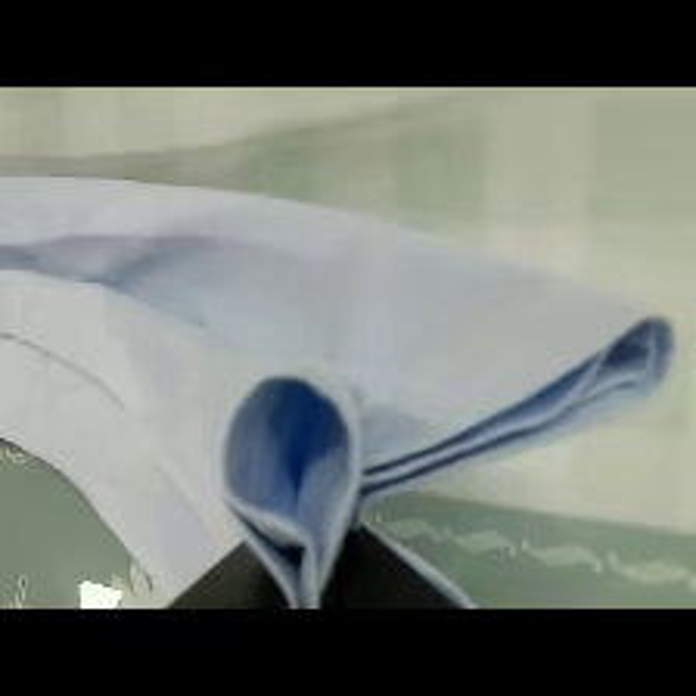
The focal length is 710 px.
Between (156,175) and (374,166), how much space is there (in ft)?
0.416

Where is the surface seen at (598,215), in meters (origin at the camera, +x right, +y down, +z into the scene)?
(0.112, -0.065, 0.270)

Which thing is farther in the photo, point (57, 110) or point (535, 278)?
point (57, 110)

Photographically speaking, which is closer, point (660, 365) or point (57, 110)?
point (660, 365)

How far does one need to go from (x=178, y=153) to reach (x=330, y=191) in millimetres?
91

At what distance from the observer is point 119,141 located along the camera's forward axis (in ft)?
1.259

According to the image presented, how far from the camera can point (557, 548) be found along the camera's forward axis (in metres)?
0.308

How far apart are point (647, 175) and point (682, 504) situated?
12.7cm

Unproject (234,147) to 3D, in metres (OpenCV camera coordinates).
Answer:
(-0.033, -0.117, 0.347)

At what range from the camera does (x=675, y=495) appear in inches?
11.05

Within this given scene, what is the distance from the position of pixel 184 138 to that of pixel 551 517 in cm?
25.3

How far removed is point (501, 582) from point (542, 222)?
0.157 metres

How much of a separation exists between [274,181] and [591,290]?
0.153 meters

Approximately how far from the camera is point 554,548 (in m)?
0.309

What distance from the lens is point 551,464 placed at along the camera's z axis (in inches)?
11.92

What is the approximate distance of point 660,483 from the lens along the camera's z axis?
0.283 m

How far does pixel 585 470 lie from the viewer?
0.972 feet

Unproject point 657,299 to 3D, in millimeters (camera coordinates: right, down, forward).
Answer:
(133, -33, 268)

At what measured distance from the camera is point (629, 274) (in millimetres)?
271

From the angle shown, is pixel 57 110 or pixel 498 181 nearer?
pixel 498 181

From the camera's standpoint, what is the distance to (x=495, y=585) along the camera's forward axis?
0.319m
